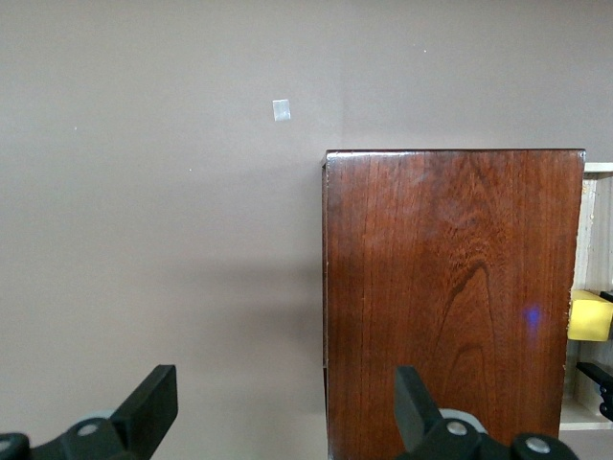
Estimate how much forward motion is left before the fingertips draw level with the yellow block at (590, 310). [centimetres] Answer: About 26 centimetres
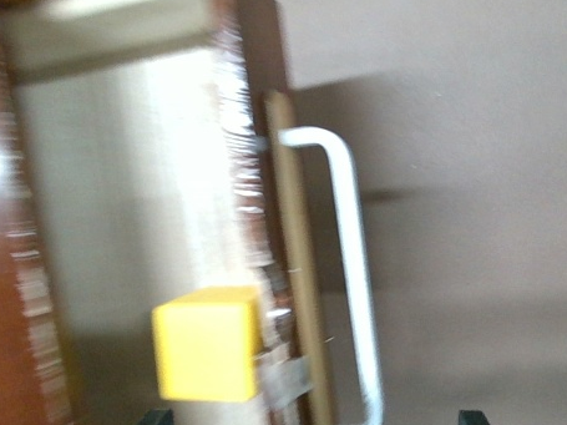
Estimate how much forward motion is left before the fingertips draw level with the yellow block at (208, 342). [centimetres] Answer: About 7 centimetres
